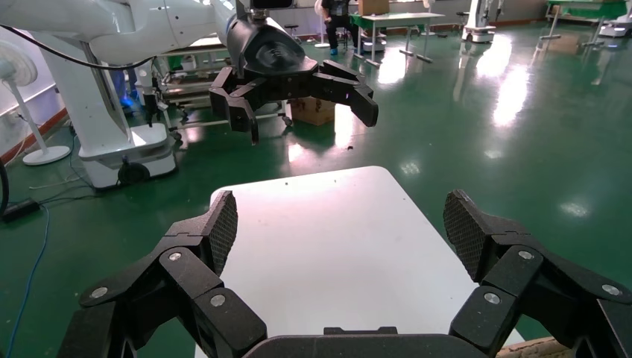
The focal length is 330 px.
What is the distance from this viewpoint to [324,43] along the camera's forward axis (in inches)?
232.18

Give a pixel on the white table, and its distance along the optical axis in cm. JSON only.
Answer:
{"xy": [328, 239], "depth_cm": 80.4}

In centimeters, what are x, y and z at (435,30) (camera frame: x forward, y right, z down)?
(692.6, 251.6, -326.6)

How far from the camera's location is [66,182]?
7.254 ft

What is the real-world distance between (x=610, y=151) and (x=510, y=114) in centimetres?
81.6

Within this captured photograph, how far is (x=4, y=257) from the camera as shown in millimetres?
1631

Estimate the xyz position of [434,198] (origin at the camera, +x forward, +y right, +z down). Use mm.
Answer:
(1951, 701, 97)

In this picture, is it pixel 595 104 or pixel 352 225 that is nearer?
pixel 352 225

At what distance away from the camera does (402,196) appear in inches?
37.38

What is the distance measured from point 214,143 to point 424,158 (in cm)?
164.8

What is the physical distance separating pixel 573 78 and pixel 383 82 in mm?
2265

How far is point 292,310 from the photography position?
63.3cm

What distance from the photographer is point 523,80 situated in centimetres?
384.7

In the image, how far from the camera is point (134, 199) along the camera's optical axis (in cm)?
202.3

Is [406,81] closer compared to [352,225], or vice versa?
[352,225]

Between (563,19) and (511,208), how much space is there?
317.63 inches

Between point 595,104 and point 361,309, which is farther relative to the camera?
point 595,104

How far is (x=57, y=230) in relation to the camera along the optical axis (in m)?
1.793
